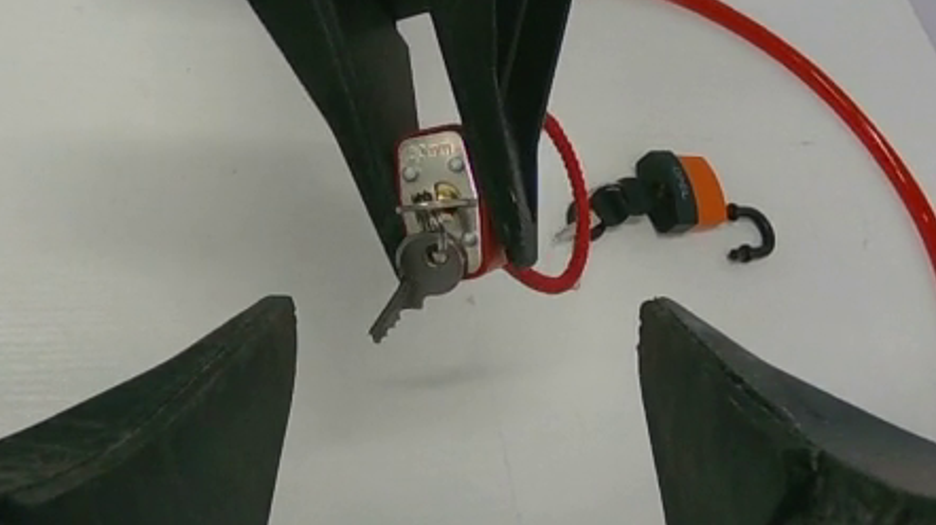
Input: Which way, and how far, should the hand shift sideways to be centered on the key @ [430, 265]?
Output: 0.7 centimetres to the left
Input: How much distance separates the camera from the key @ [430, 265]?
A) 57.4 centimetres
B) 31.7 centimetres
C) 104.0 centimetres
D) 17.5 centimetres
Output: D)
